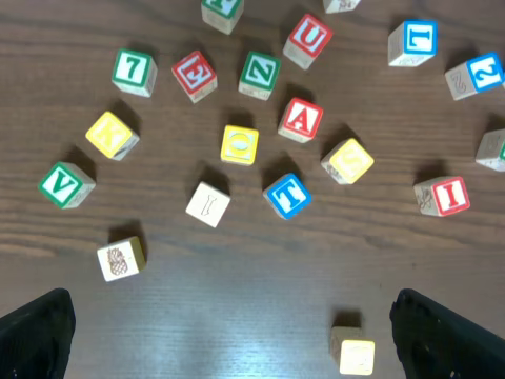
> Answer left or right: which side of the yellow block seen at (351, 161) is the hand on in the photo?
Left.
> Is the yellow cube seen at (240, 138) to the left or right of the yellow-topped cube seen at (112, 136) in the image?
Right.
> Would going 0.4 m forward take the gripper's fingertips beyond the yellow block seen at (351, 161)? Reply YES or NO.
YES.
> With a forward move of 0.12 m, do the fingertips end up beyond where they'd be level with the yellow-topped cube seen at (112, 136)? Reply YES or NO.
NO.
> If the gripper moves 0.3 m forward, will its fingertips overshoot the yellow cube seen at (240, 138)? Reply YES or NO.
YES.
